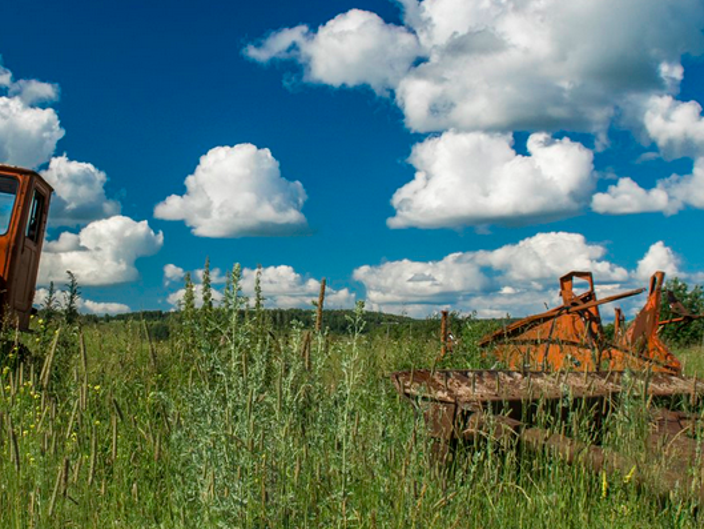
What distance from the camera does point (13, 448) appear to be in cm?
240

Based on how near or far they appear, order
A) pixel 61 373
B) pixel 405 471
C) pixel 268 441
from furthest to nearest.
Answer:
pixel 61 373 > pixel 405 471 > pixel 268 441

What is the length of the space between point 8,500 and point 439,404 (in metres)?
2.59

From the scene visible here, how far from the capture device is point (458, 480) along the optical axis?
3.78m

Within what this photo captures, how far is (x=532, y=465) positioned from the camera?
15.0ft

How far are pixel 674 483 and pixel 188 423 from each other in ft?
7.55

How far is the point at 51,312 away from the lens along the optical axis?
788 centimetres

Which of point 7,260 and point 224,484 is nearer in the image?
point 224,484

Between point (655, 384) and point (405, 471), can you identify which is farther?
point (655, 384)

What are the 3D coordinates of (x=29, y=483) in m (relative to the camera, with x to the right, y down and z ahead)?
(-1.46, 0.99, 3.45)

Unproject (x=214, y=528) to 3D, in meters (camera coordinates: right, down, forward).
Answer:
(-0.45, 0.86, 2.57)

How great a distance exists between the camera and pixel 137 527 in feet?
10.5

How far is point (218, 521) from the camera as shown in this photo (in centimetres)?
255

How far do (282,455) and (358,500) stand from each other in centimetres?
83

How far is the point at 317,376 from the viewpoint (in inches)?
113

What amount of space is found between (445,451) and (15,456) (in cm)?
224

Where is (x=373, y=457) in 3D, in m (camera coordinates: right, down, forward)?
(0.06, 0.68, 2.85)

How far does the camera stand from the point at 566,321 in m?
10.00

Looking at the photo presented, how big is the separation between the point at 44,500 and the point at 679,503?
2561 mm

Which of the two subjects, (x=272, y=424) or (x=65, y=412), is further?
(x=65, y=412)

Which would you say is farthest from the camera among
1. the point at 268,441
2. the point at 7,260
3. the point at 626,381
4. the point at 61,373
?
the point at 7,260

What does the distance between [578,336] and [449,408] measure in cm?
531

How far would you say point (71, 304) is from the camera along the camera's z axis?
25.6 feet
